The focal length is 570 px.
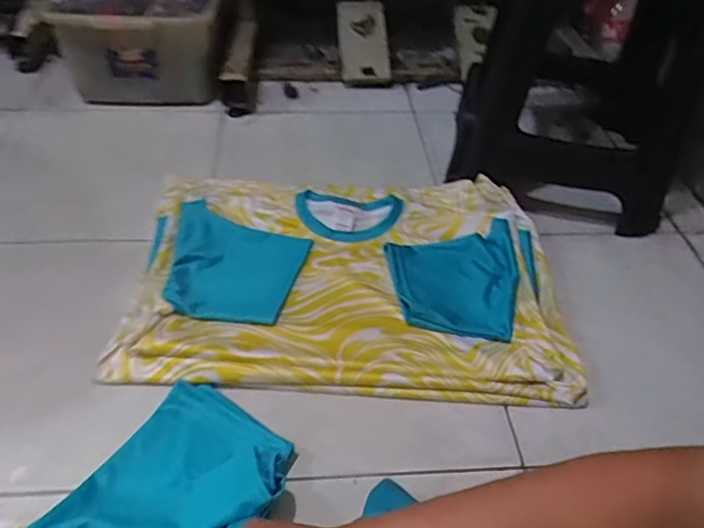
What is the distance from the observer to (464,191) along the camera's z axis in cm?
93.0

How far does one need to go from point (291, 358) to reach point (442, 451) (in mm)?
210

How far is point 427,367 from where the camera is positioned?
0.710 meters

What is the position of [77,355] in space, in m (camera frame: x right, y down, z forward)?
(-0.340, 0.113, 0.707)

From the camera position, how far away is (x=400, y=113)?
1.161 meters

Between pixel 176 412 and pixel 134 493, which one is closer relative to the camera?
pixel 134 493

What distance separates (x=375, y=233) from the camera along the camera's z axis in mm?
873

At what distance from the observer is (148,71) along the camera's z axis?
1.070 m

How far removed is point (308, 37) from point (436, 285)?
0.755m

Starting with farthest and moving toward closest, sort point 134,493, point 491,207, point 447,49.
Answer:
point 447,49 > point 491,207 > point 134,493

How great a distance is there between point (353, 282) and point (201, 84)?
544 mm

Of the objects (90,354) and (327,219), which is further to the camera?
(327,219)

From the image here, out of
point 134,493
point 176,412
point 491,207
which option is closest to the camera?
point 134,493

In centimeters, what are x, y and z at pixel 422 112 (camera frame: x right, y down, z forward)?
(14.2, -30.5, 115.0)

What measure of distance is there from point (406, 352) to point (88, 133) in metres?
0.755

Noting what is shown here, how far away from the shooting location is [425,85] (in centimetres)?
120.0

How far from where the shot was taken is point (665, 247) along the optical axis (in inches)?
34.31

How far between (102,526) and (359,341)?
0.344 meters

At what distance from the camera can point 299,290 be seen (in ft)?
2.642

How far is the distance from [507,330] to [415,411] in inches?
6.52

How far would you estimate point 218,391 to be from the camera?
2.278 ft

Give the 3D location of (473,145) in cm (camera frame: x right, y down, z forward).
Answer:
(19.2, -18.8, 90.5)

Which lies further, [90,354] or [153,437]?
[90,354]
